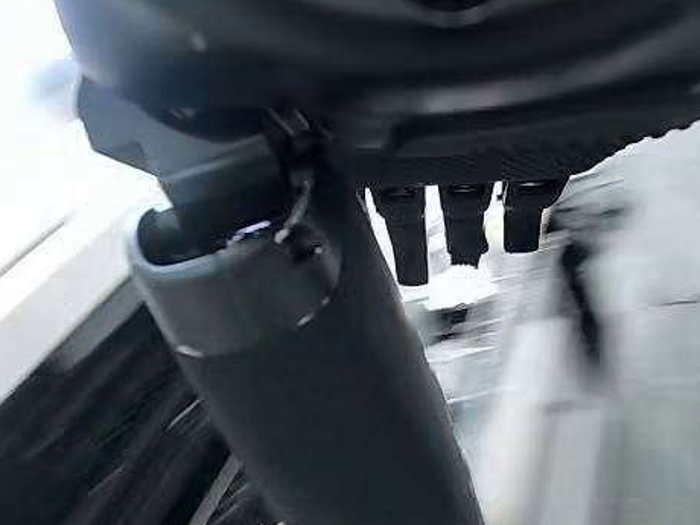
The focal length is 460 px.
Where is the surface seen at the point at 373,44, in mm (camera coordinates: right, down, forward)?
(3, -22, 48)

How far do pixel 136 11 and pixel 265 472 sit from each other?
63 millimetres

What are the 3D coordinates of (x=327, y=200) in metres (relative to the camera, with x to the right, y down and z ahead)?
(-0.003, -0.008, 0.062)

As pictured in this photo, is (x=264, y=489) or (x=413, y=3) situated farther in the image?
(x=264, y=489)

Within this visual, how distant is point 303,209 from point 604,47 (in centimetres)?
3.8

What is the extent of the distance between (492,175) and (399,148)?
29mm

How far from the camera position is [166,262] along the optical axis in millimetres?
65

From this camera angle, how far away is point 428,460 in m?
0.077

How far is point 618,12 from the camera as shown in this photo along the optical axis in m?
0.044

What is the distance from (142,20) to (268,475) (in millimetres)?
63

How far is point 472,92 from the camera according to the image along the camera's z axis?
0.167ft

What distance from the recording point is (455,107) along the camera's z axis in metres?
0.053

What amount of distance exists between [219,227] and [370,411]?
0.034m

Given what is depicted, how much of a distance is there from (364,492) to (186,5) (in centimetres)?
7.0

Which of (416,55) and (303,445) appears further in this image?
(303,445)

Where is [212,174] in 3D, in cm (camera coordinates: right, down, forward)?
(-1.7, -1.1, 6.0)

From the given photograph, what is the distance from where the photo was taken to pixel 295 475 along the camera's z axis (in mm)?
72

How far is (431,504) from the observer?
80mm

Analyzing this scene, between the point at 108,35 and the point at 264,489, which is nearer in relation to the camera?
the point at 108,35

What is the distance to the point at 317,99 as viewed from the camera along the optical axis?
0.054 metres

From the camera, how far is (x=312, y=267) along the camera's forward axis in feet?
0.201
